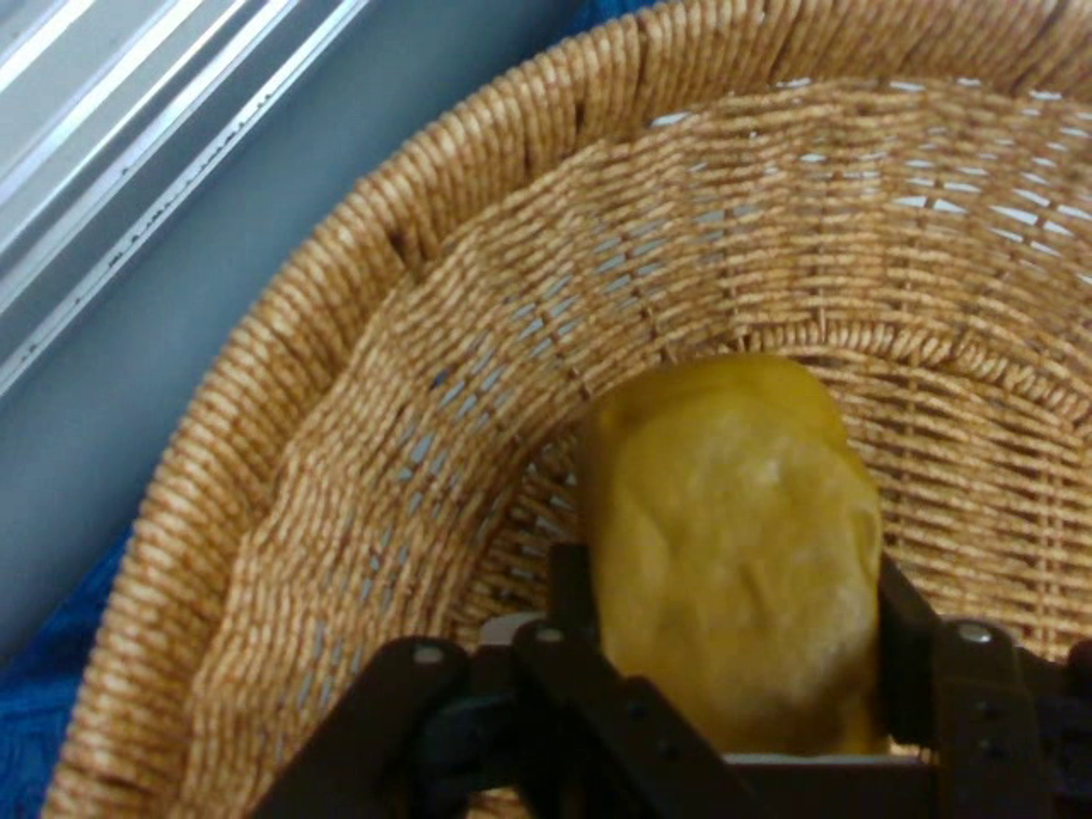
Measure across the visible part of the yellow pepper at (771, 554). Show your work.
True span ~ 4.2 cm
Edge pixels: (590, 559), (880, 552)
Apparent span = sqrt((880 - 590)**2 + (559 - 552)**2) = 290 px
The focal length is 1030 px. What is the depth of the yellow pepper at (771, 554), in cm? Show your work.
Depth = focal length * true span / apparent span = 1030 * 4.2 / 290 = 14.9 cm
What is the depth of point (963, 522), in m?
0.223
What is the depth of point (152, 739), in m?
0.155
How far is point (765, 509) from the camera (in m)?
0.153
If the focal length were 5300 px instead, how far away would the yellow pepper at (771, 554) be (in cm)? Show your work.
Depth = focal length * true span / apparent span = 5300 * 4.2 / 290 = 76.8 cm
